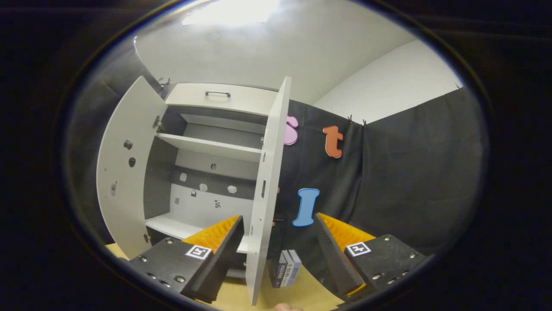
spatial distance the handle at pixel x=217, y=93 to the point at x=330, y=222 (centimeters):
66.6
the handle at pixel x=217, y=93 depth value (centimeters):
53.1
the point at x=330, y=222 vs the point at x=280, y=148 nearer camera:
point at x=330, y=222
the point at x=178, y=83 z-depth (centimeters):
48.5
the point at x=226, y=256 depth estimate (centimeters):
7.9
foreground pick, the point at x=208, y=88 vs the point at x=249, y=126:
point at x=208, y=88
